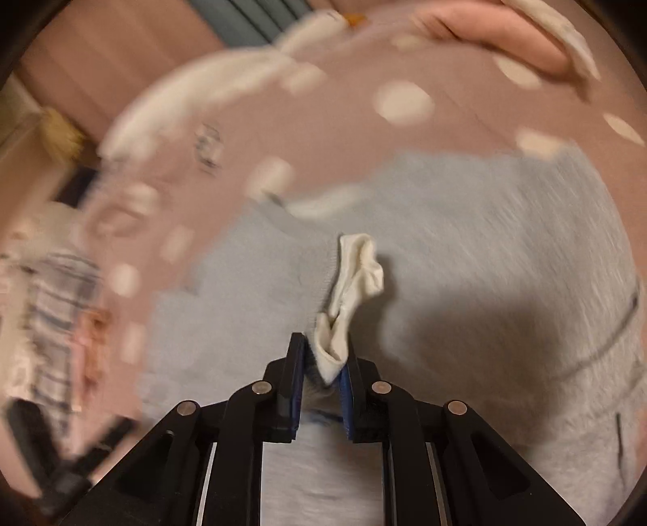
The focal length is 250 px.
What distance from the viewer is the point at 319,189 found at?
0.23 metres

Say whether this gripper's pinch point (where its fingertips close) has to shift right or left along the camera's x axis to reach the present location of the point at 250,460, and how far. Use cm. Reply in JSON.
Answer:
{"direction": "left", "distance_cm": 1.9}

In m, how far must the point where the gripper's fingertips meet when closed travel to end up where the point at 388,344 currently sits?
0.04

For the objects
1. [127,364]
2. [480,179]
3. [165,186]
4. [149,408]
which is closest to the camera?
[480,179]

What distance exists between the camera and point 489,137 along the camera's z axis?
0.517ft

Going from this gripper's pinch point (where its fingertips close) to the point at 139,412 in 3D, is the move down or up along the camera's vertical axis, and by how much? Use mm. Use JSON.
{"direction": "down", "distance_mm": 130}

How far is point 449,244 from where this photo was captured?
13.8 centimetres

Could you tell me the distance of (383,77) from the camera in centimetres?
22.8

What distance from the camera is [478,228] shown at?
0.13 metres

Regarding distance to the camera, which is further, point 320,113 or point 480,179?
point 320,113

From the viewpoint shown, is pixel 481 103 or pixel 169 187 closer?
pixel 481 103

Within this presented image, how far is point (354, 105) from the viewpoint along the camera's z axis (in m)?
0.24

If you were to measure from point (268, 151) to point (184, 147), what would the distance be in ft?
0.68

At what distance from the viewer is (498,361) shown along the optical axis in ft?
0.32

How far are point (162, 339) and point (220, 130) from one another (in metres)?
0.32

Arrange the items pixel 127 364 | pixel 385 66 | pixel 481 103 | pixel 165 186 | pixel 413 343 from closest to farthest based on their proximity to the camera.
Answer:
pixel 413 343, pixel 481 103, pixel 385 66, pixel 127 364, pixel 165 186

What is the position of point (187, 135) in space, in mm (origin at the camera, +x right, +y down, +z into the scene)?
(-254, -260, 357)

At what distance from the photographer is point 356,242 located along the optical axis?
14.2cm

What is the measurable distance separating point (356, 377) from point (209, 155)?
39.7cm

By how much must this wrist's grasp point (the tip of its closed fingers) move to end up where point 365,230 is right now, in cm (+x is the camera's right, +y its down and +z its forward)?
(2.9, -6.8, 4.5)

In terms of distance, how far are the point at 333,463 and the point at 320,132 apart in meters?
0.31

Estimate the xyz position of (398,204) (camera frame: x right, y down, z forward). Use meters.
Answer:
(0.056, -0.052, 0.173)

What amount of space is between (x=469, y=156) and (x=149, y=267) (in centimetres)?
47.9

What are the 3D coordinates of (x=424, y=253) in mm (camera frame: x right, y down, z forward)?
(63, -13, 145)

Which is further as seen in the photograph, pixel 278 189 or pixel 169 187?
pixel 169 187

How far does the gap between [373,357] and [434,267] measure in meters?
0.06

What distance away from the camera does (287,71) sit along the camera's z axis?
0.980 feet
